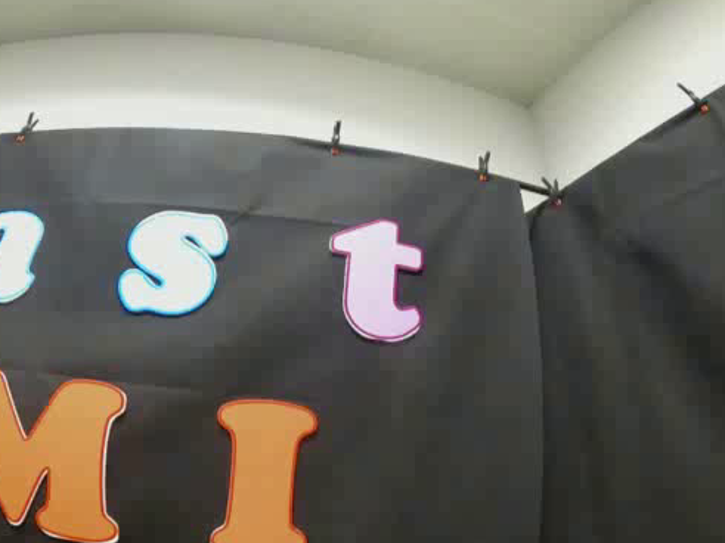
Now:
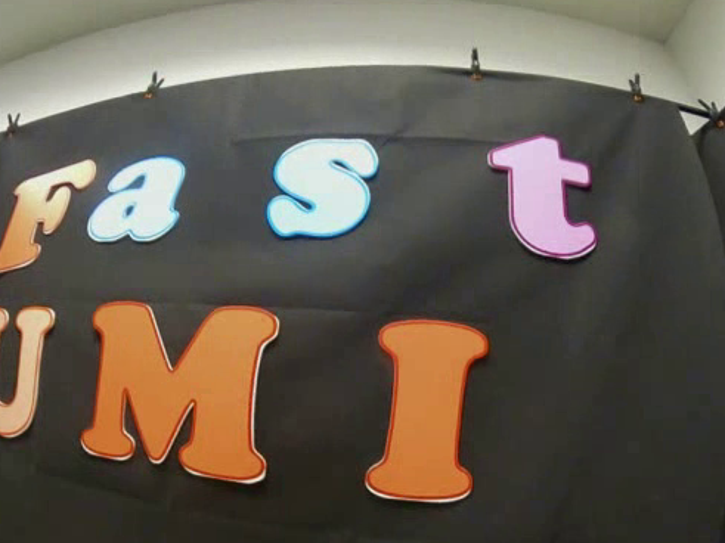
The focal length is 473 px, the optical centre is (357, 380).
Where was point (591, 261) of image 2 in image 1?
[415, 343]
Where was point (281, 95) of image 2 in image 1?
[145, 156]
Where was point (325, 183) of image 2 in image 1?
[175, 259]
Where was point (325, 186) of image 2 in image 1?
[175, 263]
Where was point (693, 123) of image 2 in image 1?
[531, 201]
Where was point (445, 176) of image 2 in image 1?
[290, 256]
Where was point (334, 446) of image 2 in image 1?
[180, 511]
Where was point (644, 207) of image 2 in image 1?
[470, 289]
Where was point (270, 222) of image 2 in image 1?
[121, 295]
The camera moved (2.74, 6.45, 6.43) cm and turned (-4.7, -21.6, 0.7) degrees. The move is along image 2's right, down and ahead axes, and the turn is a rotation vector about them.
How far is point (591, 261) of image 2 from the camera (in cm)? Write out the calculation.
Same point in image 1: (415, 343)
Lens distortion: too large to triangulate
Estimated depth ~ 60.3 cm
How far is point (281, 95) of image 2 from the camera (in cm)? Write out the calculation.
Same point in image 1: (145, 156)
Lens distortion: too large to triangulate
Estimated depth ~ 70.5 cm
